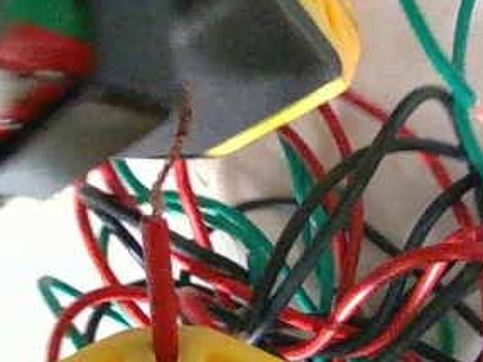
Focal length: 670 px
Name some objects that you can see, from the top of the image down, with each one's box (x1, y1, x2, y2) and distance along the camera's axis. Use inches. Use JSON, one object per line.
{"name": "black wire", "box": [240, 86, 451, 340], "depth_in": 5.8}
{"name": "green wire", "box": [279, 137, 334, 315], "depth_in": 7.1}
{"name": "green wire", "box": [113, 159, 319, 313], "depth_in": 7.2}

